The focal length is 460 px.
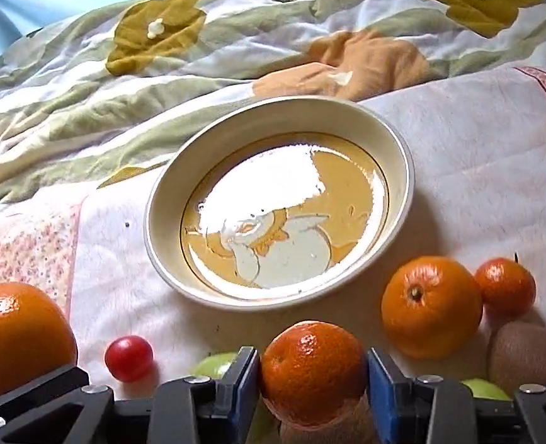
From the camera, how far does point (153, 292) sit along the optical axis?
35.3 cm

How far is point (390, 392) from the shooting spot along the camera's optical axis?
4.05 inches

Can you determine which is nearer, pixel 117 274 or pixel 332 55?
pixel 117 274

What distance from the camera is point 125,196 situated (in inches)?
16.97

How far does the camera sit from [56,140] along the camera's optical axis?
33.96 inches

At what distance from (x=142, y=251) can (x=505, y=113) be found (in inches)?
13.21

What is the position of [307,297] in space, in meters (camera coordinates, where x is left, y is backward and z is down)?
(-0.020, -0.274, 0.044)

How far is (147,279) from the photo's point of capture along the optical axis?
0.363 metres

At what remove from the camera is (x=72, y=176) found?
822 millimetres

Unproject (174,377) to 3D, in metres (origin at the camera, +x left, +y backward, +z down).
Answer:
(0.069, -0.303, 0.105)

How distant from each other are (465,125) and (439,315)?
0.205 metres

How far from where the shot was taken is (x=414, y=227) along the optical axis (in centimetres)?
32.5

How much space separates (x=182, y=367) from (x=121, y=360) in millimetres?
43

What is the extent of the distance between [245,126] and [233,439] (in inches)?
13.33

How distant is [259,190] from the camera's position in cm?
37.8

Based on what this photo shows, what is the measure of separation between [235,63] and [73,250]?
1.802ft

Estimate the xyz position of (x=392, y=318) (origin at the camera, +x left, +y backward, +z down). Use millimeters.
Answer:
(-66, -252, 53)

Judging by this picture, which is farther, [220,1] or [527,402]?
[220,1]

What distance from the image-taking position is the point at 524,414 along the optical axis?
0.075m

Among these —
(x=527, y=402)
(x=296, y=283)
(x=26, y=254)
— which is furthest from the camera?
(x=26, y=254)

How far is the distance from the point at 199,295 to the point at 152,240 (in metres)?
0.068

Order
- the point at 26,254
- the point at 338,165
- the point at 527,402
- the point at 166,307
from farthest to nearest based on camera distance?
the point at 26,254 → the point at 338,165 → the point at 166,307 → the point at 527,402
